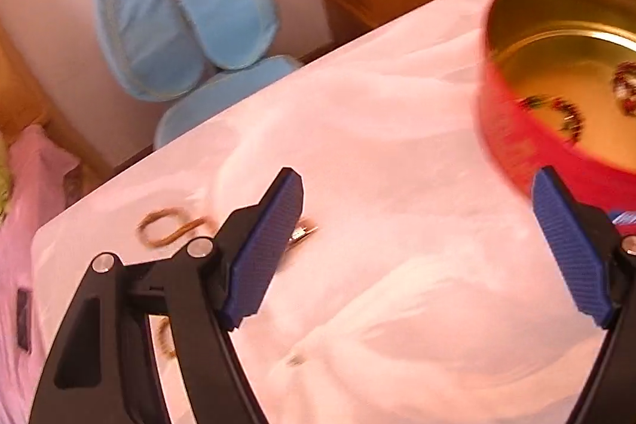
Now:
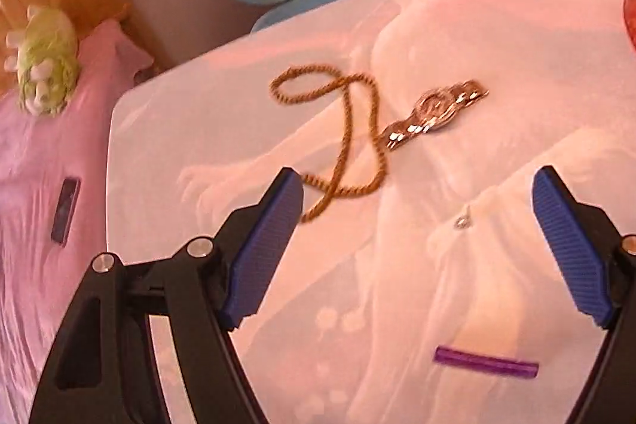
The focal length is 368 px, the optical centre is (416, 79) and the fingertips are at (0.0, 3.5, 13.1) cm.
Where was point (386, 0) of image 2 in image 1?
[228, 129]
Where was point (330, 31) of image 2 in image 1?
[178, 170]
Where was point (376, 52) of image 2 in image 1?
[218, 191]
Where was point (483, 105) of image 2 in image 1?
[310, 244]
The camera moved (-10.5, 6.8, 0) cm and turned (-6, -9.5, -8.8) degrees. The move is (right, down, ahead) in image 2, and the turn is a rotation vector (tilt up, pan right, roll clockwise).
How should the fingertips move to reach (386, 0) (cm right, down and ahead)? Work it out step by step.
Same point in image 1: (228, 129)
Lens distortion: too large to triangulate
Estimated depth ≈ 36.6 cm
Right of the camera = (x - centre x) · depth / focal length = (386 - 416) · 36.6 / 368 = -3.0 cm
Down from the camera = (y - centre y) · depth / focal length = (0 - 79) · 36.6 / 368 = -7.9 cm
From the fingertips = (right, down, depth) - fingertips = (-3.0, -7.9, 36.6) - (0.0, 3.5, 13.1) = (-3.0, -11.4, 23.5) cm
Between the fingers? no
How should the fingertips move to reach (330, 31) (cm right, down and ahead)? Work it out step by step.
Same point in image 1: (178, 170)
Lens distortion: too large to triangulate
Estimated depth ≈ 34.2 cm
Right of the camera ≈ -8.2 cm
Down from the camera ≈ -4.5 cm
From the fingertips = (right, down, depth) - fingertips = (-8.2, -4.5, 34.2) - (0.0, 3.5, 13.1) = (-8.2, -8.0, 21.1) cm
Between the fingers? no
